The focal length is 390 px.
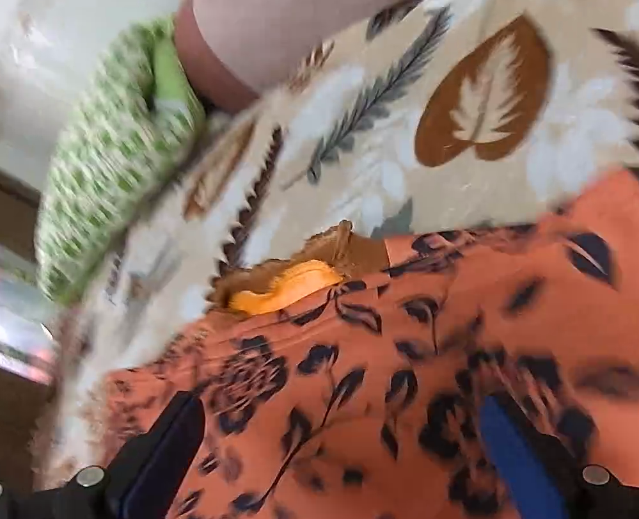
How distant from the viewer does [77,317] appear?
72.7 centimetres

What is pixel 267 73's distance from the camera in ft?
1.846

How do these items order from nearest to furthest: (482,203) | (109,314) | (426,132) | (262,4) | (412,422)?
(412,422)
(482,203)
(426,132)
(262,4)
(109,314)

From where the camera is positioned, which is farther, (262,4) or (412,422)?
(262,4)

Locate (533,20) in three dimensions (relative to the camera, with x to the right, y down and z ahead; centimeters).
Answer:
(17.6, -20.7, 25.2)

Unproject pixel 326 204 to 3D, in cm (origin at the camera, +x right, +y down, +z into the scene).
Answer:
(0.6, -4.5, 32.2)

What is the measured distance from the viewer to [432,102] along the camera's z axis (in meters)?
0.293

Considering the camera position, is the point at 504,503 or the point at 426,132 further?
the point at 426,132

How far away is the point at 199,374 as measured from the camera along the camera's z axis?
0.291m

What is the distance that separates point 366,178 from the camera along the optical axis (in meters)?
0.304

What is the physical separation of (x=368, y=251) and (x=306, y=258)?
5.7 centimetres

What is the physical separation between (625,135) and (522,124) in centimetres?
7.3

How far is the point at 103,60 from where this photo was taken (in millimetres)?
613

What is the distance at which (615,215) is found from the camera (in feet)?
0.452

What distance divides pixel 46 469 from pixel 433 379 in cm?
77.0

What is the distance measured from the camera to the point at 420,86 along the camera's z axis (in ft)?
1.017

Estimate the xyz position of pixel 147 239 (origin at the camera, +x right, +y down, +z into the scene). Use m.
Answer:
(-0.273, -0.034, 0.582)

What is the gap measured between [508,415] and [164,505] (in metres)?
0.090

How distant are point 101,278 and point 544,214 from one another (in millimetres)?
753

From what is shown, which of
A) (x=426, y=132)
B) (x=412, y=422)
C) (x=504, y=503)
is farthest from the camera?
(x=426, y=132)

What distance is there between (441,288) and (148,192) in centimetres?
54.9

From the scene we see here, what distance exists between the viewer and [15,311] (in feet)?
3.114

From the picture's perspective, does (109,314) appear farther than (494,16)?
Yes
